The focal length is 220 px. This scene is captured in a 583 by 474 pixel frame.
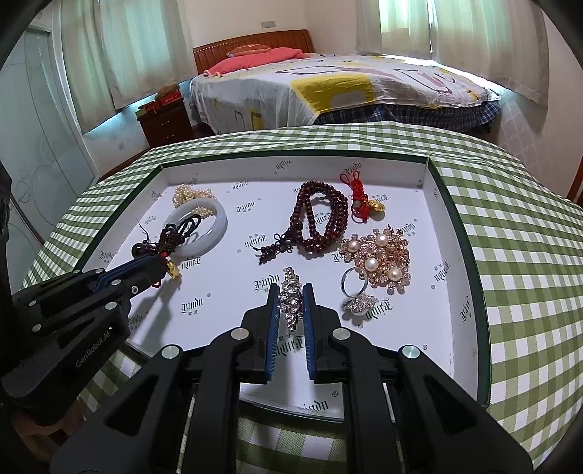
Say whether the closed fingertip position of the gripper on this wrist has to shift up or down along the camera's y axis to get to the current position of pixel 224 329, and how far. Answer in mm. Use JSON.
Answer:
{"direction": "down", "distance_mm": 25}

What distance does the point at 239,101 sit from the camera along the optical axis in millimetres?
666

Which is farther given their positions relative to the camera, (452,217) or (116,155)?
(116,155)

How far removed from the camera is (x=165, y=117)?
1.593m

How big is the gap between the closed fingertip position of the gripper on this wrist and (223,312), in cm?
5.2

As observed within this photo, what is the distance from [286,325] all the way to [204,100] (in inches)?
64.15

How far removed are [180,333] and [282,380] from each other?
79 mm

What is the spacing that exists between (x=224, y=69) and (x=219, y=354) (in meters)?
2.105

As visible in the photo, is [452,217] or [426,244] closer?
[452,217]

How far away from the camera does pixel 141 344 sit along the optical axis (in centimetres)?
12.8

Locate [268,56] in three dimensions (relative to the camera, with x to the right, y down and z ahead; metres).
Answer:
(-0.203, -1.607, 1.541)

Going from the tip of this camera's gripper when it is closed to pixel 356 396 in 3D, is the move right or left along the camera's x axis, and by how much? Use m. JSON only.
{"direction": "right", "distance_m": 0.016}

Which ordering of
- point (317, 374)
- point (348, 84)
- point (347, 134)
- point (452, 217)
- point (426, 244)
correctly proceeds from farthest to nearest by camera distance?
1. point (348, 84)
2. point (347, 134)
3. point (426, 244)
4. point (452, 217)
5. point (317, 374)

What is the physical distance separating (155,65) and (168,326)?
246.0cm

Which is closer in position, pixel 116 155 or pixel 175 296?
pixel 175 296

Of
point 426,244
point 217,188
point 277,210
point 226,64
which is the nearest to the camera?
point 426,244

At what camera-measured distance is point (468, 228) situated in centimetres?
16.1

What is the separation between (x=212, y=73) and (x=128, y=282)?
6.987 ft

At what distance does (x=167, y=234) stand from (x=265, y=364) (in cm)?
15.4

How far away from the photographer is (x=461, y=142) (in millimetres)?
307

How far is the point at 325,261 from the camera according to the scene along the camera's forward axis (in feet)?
0.528

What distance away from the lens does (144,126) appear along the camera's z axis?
1.526m

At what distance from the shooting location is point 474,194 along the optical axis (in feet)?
0.617

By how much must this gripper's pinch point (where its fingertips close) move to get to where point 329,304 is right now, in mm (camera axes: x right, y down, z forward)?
(24, 8, 9)

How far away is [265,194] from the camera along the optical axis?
22.7 cm

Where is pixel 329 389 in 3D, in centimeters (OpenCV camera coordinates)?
(2.1, 8.4, 10.1)

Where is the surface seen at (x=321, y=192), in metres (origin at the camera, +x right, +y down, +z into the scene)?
(0.027, -0.038, 0.199)
